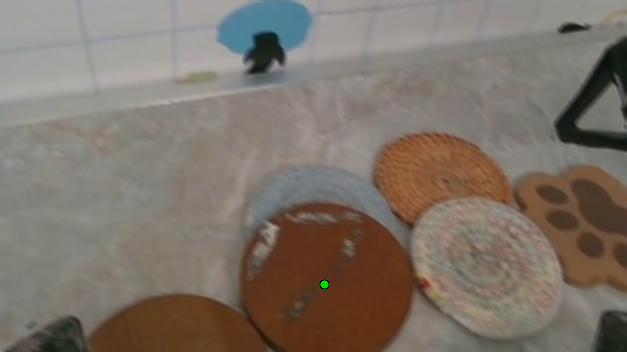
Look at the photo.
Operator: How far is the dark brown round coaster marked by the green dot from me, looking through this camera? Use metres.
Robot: 0.358 meters.
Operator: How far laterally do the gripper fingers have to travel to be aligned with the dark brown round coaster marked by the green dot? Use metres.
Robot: Left: 0.006 meters.
